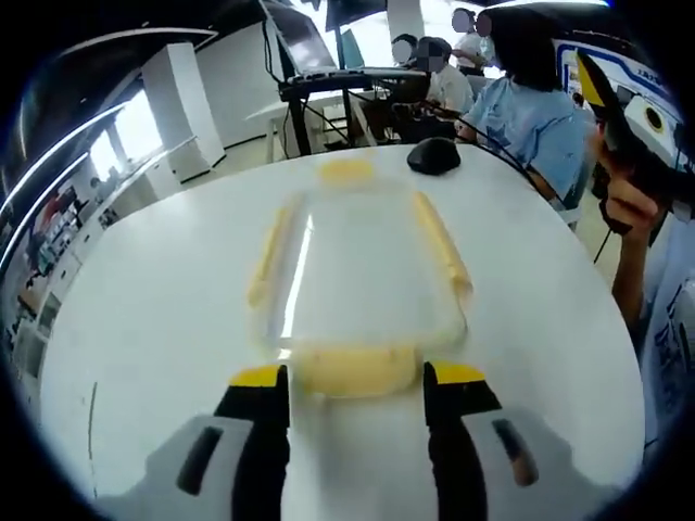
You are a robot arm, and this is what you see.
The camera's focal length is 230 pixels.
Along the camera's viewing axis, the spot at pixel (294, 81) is 33 cm out.
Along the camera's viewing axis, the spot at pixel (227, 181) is 38 cm out.
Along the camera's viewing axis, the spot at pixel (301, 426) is 10 cm out.
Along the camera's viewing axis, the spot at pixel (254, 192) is 32 cm out.
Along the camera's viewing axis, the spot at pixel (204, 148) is 288 cm out.
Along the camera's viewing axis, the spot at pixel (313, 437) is 10 cm out.
